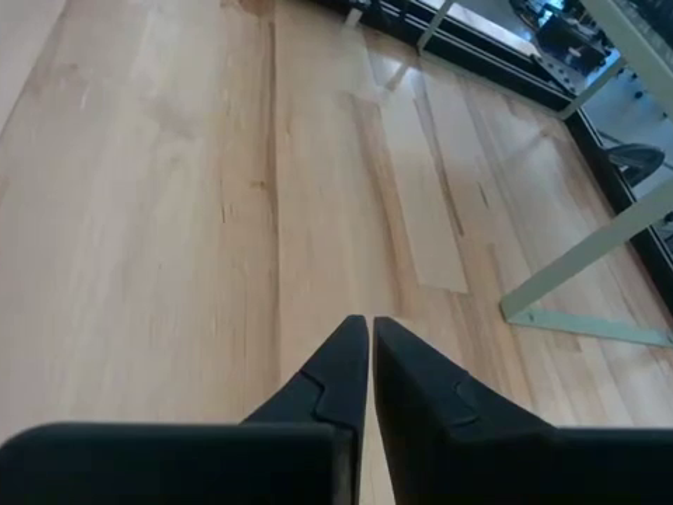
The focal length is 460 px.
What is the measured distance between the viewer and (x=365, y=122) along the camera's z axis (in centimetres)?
36.1

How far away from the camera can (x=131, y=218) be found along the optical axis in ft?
0.718

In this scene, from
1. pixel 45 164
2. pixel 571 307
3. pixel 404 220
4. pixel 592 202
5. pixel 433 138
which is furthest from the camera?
pixel 592 202

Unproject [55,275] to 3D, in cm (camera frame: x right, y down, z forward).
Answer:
(-11.7, 1.0, 18.7)

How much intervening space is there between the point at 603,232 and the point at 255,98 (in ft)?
0.768

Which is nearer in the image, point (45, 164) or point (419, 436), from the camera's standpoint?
point (419, 436)

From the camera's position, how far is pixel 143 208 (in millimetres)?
225

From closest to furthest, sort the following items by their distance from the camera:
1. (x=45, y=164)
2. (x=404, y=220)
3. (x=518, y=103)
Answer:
1. (x=45, y=164)
2. (x=404, y=220)
3. (x=518, y=103)

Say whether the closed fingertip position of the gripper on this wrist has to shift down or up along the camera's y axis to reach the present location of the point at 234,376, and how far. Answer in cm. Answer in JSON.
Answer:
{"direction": "down", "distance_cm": 3.5}

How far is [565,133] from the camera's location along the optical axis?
55.8 centimetres

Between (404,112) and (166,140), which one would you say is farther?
(404,112)

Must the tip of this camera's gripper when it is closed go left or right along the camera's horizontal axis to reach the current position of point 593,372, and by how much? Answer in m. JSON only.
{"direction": "right", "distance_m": 0.172}

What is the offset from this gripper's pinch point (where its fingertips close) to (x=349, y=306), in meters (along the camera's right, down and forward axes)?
(-0.003, 0.010, 0.141)

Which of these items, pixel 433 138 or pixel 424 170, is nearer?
pixel 424 170

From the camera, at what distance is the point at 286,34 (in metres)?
0.382

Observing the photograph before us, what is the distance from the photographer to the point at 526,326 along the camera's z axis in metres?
0.313

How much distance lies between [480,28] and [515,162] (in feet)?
0.734

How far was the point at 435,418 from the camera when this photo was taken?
6.0cm

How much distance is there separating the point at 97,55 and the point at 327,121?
0.505ft

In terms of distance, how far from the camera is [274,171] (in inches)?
11.13

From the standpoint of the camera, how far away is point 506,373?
0.909 ft

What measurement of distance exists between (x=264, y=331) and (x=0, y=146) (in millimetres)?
150

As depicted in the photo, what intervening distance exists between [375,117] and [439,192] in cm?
8.3

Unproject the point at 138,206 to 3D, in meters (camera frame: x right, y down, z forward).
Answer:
(-0.098, -0.023, 0.224)

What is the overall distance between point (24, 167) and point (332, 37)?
0.977ft

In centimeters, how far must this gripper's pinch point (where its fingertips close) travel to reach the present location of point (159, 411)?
11.3

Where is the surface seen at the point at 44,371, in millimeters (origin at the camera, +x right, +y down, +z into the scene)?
(-109, 44, 167)
